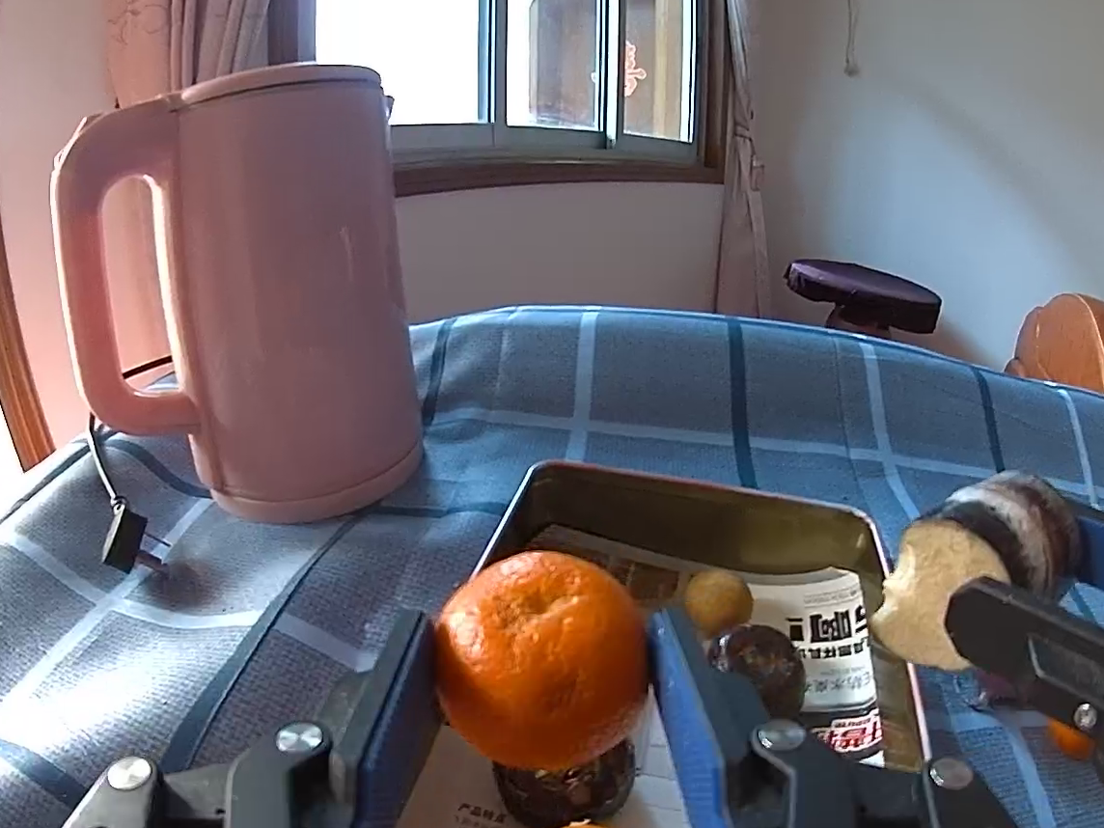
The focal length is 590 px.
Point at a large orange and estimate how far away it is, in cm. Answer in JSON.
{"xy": [538, 644], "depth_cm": 10.5}
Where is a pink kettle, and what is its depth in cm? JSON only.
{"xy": [265, 169], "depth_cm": 21.3}
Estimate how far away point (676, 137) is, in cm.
194.4
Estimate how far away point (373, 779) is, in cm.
7.2
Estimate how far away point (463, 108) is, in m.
1.212
